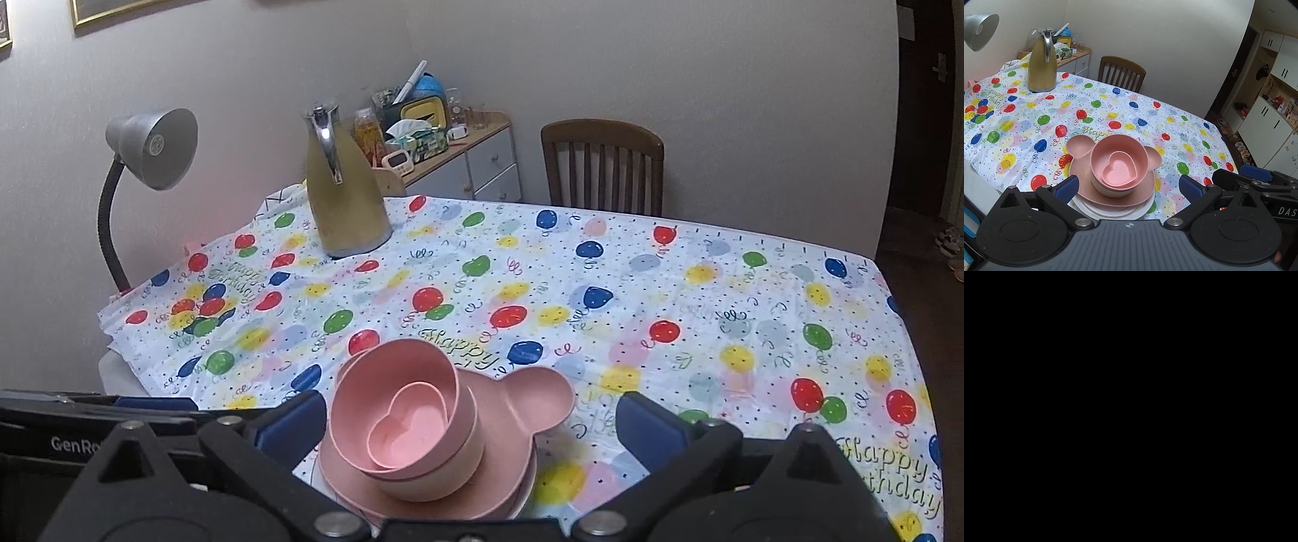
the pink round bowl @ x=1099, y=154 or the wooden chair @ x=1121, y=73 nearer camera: The pink round bowl
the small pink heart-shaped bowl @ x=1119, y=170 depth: 32 cm
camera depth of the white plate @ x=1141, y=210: 31 cm
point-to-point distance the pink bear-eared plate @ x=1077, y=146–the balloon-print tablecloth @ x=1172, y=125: 44 cm
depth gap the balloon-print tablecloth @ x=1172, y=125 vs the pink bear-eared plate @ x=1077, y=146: 29 cm
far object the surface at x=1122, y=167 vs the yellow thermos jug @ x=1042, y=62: The yellow thermos jug @ x=1042, y=62
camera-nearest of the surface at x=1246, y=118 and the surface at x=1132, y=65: The surface at x=1132, y=65
